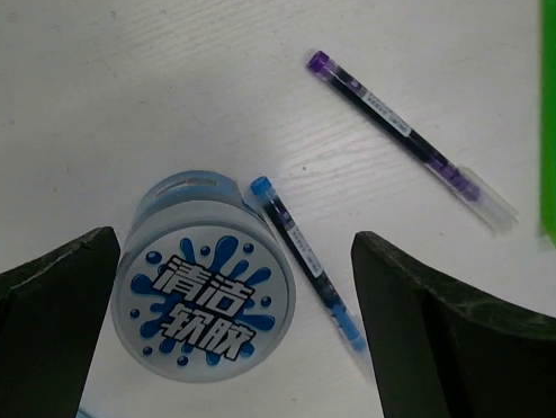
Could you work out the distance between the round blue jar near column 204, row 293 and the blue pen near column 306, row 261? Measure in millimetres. 86 millimetres
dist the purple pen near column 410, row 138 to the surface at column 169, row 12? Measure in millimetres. 130 millimetres
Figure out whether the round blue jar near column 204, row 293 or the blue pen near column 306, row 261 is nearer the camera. The round blue jar
